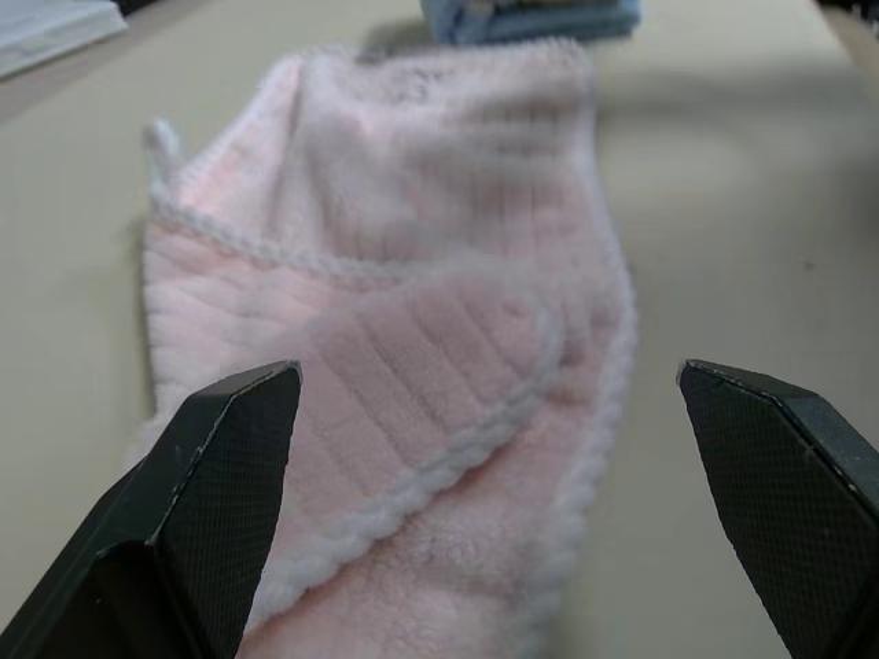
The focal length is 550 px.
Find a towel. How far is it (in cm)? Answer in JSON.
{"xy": [394, 227], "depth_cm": 22.9}
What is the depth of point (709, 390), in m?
0.090
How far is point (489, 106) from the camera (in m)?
0.314
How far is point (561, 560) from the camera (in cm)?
12.9
